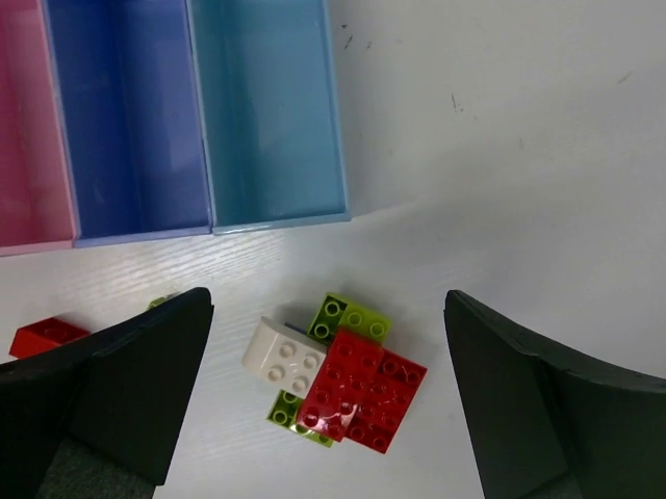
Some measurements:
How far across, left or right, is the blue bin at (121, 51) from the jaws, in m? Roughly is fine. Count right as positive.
-0.15
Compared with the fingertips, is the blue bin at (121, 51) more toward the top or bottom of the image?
Top
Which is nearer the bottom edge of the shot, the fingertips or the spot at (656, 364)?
The spot at (656, 364)
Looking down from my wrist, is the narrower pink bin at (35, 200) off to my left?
Yes
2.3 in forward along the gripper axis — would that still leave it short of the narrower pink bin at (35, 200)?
Yes
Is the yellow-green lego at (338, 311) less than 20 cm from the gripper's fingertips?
Yes
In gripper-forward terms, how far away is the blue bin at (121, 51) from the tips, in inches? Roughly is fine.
8
